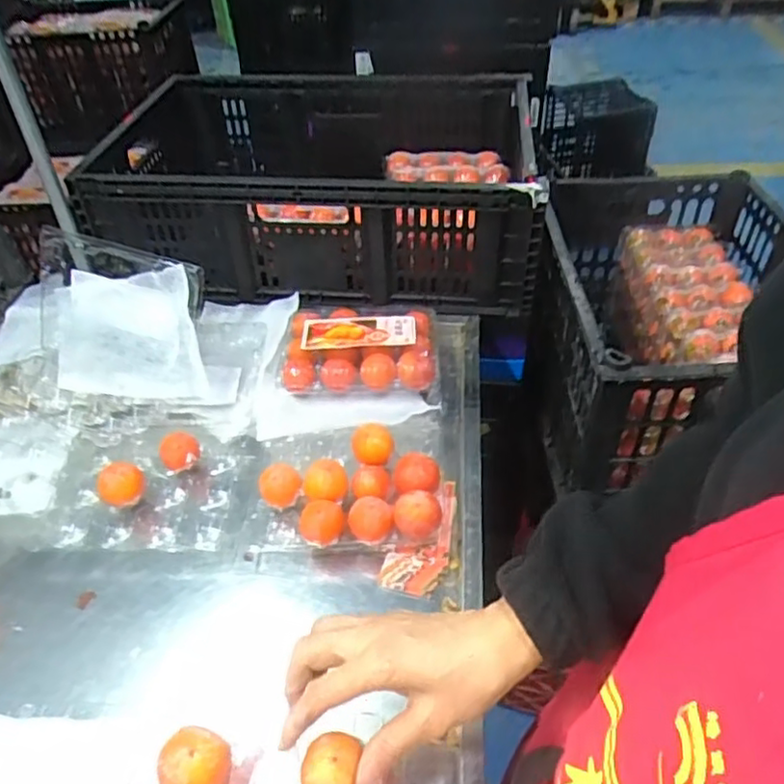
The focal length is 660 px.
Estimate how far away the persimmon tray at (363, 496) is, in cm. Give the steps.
Edges: (258, 482), (440, 482)
Real span ≈ 18.8 cm
Span in pixels = 440 − 258 = 182 px
Distance from the camera = focal length × real span / span in pixels = 660 × 18.8 / 182 = 68.2 cm
